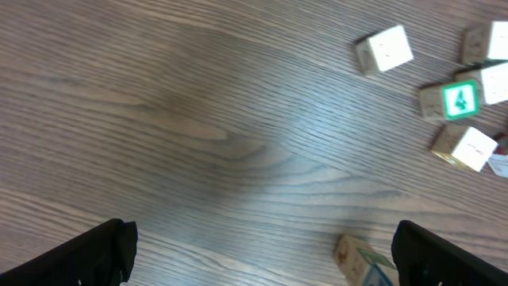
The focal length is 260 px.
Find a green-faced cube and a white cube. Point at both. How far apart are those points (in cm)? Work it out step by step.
Green-faced cube: pixel (448, 101), depth ~ 22.2 cm
White cube: pixel (384, 50), depth ~ 21.5 cm
Gap across the image ~ 7.3 cm
Depth gap = 22.2 - 21.5 = 0.7 cm
Total distance = sqrt(gap across the image**2 + depth gap**2) = sqrt(7.3**2 + 0.7**2) = 7.3 cm
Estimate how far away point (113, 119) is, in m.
0.25
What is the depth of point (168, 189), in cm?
25.6
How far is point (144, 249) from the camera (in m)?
0.26
